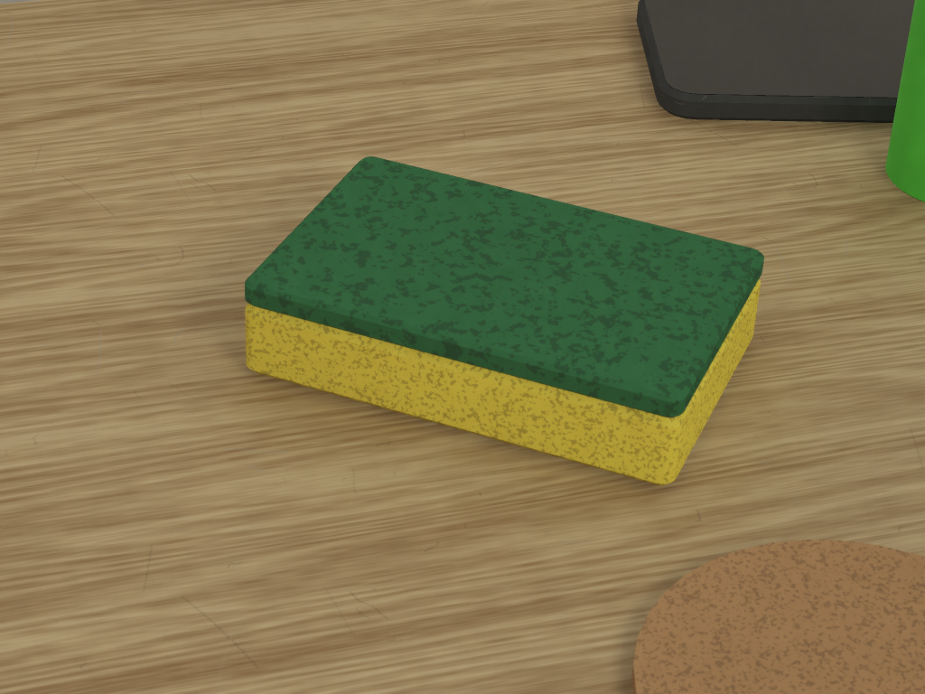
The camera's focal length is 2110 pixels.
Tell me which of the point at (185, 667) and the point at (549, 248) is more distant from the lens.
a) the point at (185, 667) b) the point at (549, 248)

b

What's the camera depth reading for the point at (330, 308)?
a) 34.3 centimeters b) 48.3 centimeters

b

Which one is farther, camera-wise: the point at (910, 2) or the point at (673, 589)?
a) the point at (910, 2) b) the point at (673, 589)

a

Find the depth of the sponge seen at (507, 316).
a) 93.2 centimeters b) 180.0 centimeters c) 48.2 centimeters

c

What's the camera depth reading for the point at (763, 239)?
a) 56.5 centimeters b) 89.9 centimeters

a

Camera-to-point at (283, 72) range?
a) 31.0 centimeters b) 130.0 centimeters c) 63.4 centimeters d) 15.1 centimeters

c

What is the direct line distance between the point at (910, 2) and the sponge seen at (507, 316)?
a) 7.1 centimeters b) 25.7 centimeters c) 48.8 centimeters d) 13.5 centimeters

b

